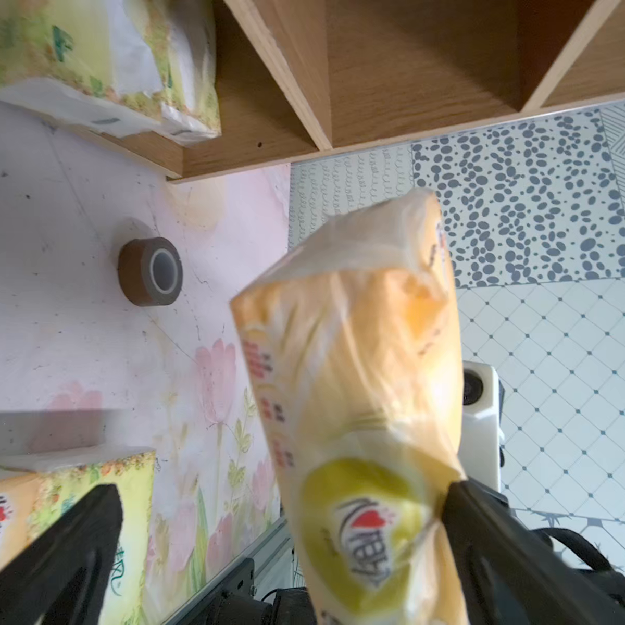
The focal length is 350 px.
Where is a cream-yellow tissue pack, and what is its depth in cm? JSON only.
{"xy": [347, 320], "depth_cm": 7.5}
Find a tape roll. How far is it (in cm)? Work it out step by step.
Pixel: (149, 257)
Edge pixels: (118, 275), (182, 269)
Size in the image = √((182 − 118)² + (275 − 269)²) = 64 px
True size ≈ 5.6 cm
Distance from the camera = focal length × true size / size in the image = 350 × 5.6 / 64 = 30.6 cm
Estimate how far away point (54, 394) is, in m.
0.238
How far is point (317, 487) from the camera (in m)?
0.083
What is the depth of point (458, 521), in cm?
8.8
